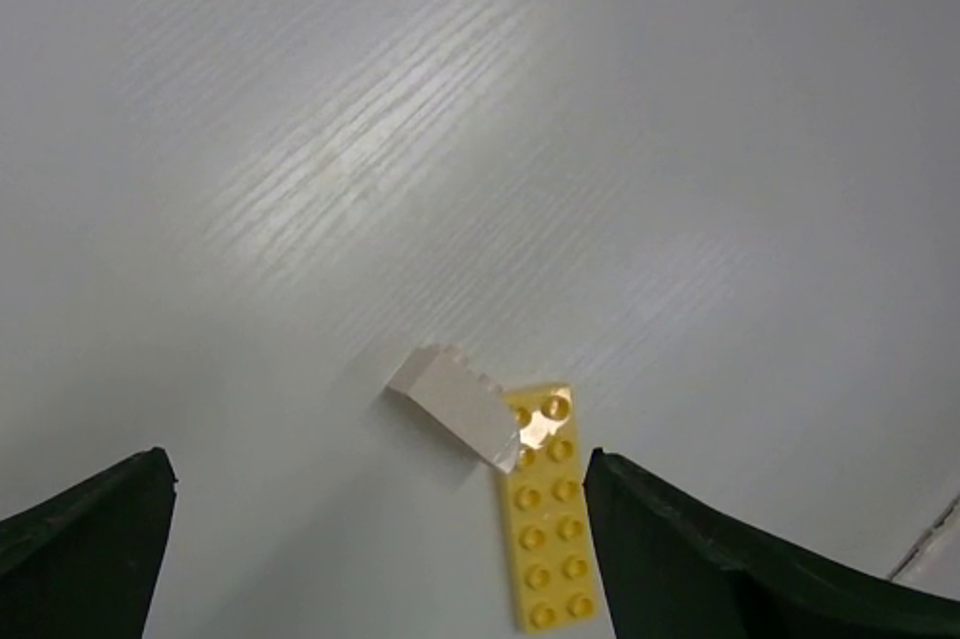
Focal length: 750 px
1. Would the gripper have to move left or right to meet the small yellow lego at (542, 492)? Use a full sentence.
The lateral correction needed for the small yellow lego at (542, 492) is to the right.
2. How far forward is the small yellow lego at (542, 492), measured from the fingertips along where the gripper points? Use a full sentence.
Ignoring sideways offset, the small yellow lego at (542, 492) is ahead of the fingertips along the gripper's axis by 70 mm.
